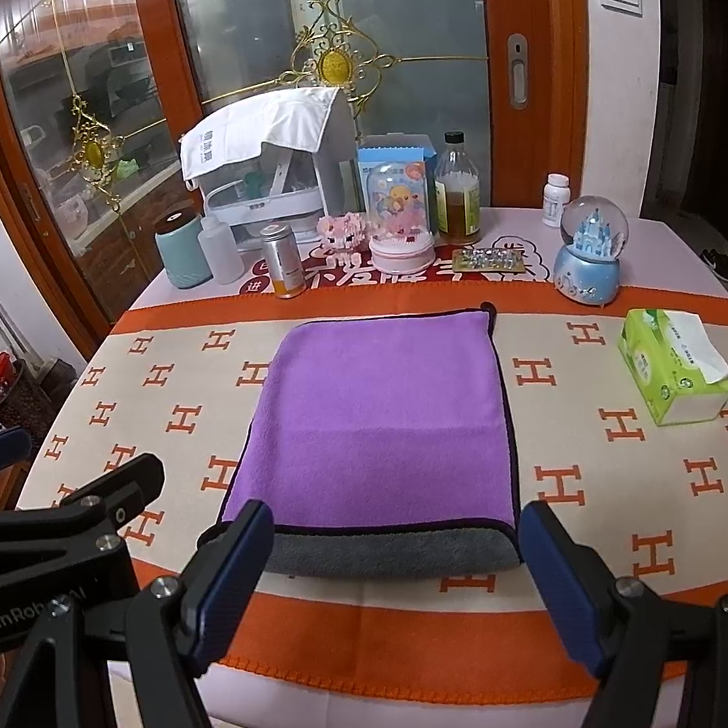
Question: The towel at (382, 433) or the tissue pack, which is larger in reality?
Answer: The towel.

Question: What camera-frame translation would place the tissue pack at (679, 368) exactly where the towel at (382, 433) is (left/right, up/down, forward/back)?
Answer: Left 31.8 centimeters; down 6.9 centimeters; forward 6.1 centimeters.

